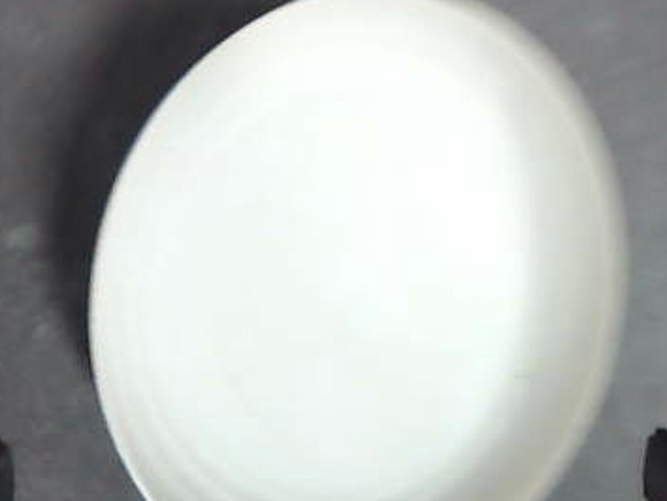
With respect to the gripper tips, the lateral displacement of the white plate near (357,290) is 0.8 centimeters right.
Only counting the approach direction, the white plate near (357,290) is forward of the fingertip plane by 18.2 centimeters.
